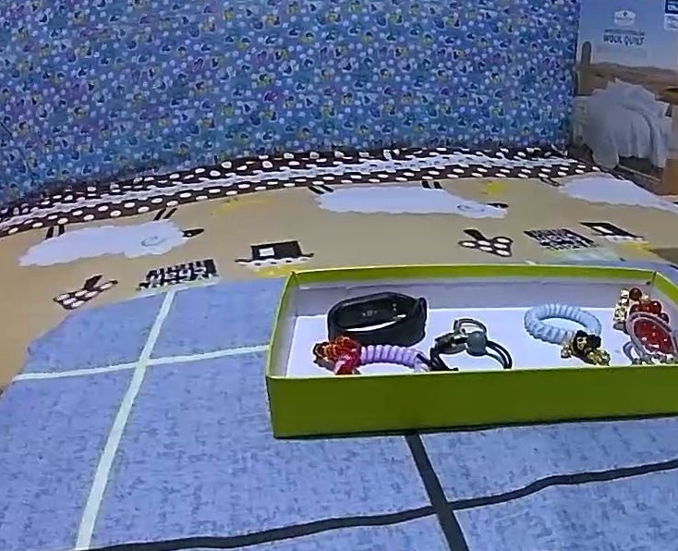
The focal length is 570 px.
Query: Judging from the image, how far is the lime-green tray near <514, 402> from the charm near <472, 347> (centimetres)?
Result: About 7.4 centimetres.
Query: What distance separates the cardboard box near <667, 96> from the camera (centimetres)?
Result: About 62.5 centimetres.
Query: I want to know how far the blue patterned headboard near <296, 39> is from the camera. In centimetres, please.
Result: About 134.4 centimetres.
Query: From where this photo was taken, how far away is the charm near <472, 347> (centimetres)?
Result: About 33.1 centimetres.
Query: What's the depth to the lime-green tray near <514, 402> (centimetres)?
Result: About 26.0 centimetres.
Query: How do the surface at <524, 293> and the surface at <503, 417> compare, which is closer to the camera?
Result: The surface at <503, 417>.
